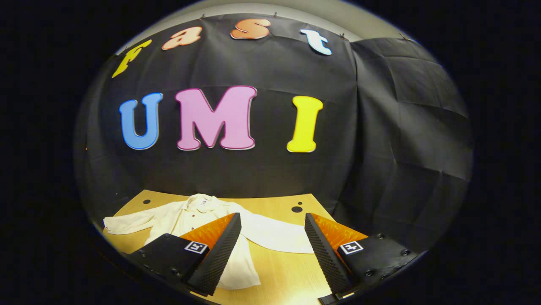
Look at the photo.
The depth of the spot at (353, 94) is 62cm.
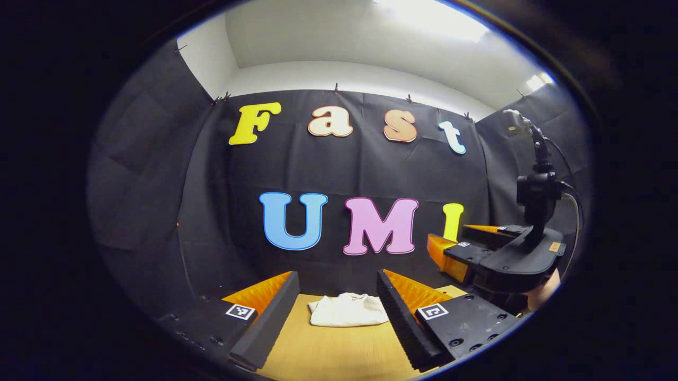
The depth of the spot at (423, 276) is 73cm.
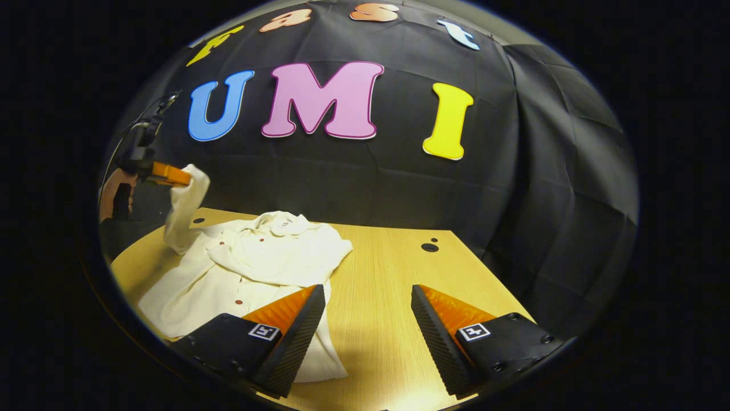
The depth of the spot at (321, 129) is 47cm.
